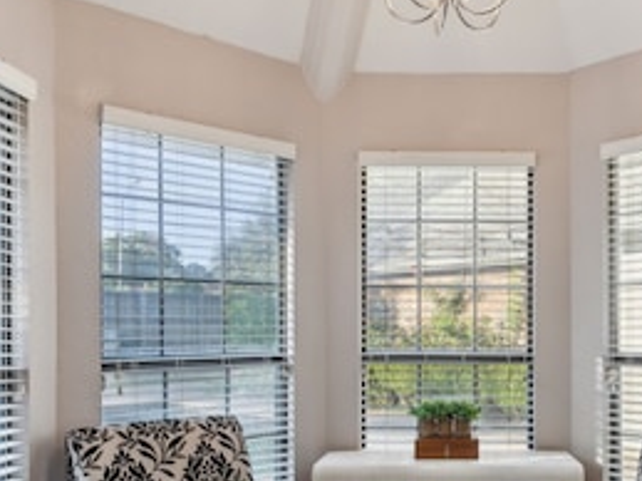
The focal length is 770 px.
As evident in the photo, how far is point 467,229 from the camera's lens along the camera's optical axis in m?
3.93

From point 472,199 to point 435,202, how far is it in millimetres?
192

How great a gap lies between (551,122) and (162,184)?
1.94 meters

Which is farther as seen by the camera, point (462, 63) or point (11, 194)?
point (462, 63)

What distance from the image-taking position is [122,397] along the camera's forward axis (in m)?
3.40

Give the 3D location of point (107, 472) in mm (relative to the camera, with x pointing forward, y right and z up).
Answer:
(2989, -794, -891)

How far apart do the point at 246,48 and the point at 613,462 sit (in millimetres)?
2667

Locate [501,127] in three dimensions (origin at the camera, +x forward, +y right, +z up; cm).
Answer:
(396, 95, 57)

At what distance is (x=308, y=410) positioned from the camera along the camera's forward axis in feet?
12.6

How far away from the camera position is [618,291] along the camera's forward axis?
3.60 metres

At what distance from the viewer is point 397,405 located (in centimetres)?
392

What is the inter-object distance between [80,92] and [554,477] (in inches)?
102

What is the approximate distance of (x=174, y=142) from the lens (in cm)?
363

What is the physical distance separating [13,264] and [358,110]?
1811mm

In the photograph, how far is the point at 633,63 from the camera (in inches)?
144

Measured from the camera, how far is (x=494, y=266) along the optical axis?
3.91m

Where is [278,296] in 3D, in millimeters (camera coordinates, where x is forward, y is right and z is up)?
(3861, -189, -287)

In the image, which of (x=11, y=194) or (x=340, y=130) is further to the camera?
(x=340, y=130)

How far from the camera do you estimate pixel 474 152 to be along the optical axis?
155 inches

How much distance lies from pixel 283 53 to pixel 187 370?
159 centimetres

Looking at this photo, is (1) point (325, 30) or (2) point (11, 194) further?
(1) point (325, 30)
